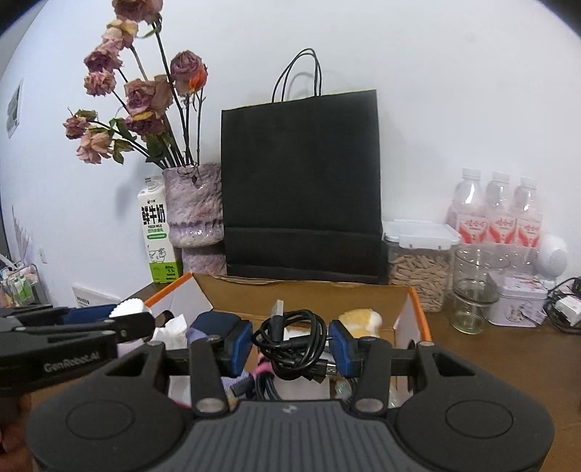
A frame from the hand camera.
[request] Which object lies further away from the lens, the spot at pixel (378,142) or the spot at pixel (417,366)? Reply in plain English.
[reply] The spot at pixel (378,142) lies farther out.
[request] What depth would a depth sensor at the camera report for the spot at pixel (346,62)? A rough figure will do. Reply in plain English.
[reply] It's roughly 38 centimeters from the lens.
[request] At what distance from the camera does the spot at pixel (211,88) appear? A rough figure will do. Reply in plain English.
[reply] The depth is 46 centimeters.
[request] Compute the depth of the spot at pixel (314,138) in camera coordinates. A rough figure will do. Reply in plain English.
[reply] Approximately 35 centimeters.
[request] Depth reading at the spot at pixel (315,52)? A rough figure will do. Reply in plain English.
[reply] 38 centimeters, roughly.
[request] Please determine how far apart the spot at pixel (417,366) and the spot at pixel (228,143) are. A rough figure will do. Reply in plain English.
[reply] I get 41 centimeters.
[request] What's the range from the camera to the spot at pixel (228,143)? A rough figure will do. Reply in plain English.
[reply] Its depth is about 39 centimeters.
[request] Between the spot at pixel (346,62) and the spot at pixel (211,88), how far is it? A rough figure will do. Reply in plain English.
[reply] They're about 28 centimeters apart.
